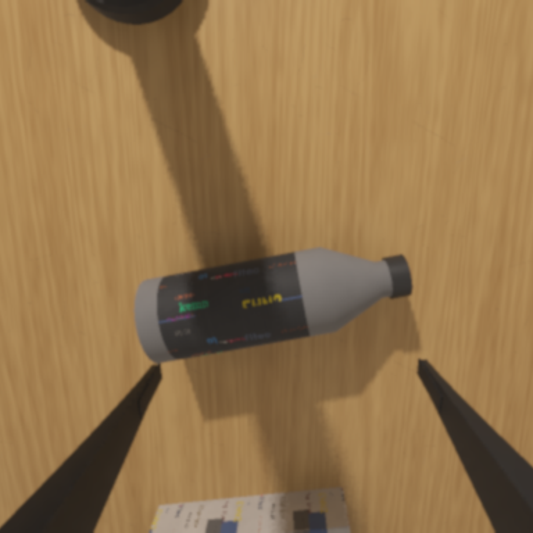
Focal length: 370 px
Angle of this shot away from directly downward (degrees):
14
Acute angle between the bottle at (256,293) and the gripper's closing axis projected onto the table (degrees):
10
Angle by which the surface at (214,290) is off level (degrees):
41
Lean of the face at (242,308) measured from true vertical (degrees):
77
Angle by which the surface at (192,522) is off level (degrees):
90
